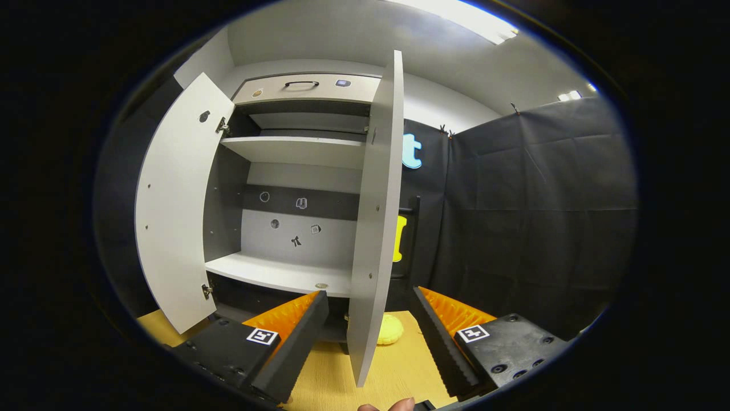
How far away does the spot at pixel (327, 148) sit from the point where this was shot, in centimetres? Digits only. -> 51.5
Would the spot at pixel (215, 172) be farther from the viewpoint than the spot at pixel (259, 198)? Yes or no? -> No.
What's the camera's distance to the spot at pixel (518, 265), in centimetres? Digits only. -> 62.4
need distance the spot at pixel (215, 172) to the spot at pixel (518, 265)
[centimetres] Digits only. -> 130.5
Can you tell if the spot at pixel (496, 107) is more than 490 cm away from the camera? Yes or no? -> No.
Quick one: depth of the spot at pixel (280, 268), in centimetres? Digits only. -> 58.7
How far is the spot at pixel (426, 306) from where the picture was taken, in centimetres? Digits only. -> 10.8
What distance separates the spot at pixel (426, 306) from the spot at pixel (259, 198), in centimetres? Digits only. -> 79.4
